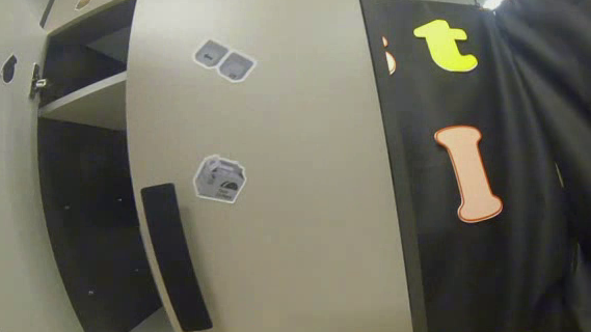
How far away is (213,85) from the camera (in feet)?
1.043

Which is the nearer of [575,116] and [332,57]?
[332,57]

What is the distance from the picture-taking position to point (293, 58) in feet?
1.104

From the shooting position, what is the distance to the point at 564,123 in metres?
0.775

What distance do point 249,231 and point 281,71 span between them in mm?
185

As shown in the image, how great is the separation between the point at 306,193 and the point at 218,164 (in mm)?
92

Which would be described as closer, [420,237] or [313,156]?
[313,156]

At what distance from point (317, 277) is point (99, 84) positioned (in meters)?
0.406

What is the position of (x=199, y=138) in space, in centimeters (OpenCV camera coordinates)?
(-9.2, -3.1, 31.1)

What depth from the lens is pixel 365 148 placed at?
336 millimetres

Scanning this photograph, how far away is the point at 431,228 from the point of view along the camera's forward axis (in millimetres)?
834

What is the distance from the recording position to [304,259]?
0.318 m

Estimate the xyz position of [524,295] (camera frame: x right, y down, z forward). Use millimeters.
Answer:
(697, 444, 775)

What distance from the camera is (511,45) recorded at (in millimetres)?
997

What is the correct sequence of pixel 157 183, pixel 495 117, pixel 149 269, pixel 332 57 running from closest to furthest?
1. pixel 157 183
2. pixel 332 57
3. pixel 149 269
4. pixel 495 117

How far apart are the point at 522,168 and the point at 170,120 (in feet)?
3.349

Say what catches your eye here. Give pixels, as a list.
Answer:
- pale shelf (87, 104)

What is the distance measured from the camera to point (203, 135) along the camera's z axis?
1.022 feet
